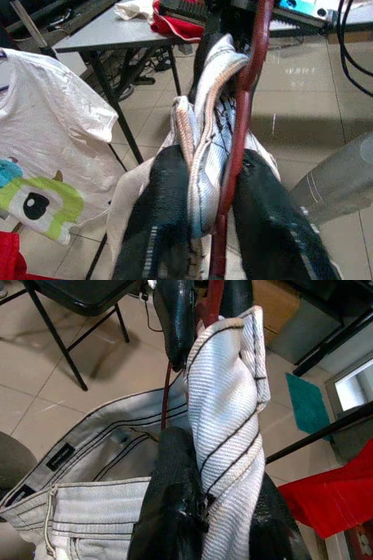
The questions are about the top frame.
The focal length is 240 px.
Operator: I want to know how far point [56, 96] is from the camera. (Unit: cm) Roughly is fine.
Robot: I'd estimate 55 centimetres.
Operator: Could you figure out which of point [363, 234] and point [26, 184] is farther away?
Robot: Point [363, 234] is further away.
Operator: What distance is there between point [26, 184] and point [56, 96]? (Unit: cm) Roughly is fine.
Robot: About 27 centimetres.
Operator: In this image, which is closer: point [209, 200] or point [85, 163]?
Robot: It's point [209, 200].
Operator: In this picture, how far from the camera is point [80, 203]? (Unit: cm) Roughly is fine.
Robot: Depth: 76 centimetres.
